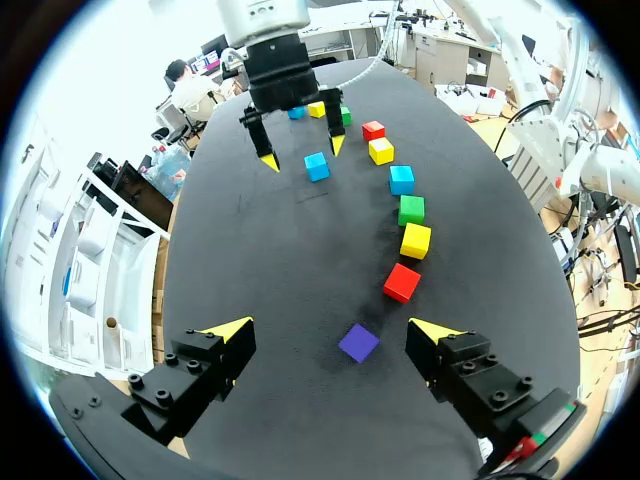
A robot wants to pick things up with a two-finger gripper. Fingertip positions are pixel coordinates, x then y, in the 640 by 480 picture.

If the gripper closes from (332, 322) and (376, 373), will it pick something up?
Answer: Yes

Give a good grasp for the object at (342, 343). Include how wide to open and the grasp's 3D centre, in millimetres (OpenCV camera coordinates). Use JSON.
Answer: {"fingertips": [[342, 327], [377, 357]], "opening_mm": 52, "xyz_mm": [33, 106, 210]}

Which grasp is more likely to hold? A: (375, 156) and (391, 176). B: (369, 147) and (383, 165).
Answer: B

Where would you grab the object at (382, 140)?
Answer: [[364, 148], [397, 162]]

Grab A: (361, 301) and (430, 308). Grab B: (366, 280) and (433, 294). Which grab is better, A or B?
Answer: B

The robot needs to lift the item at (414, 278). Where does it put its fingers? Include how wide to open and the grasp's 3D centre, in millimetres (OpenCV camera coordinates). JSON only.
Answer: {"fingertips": [[380, 275], [419, 297]], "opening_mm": 53, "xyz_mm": [80, 47, 227]}

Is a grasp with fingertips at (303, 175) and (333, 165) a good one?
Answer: Yes

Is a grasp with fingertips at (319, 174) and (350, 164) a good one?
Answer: No

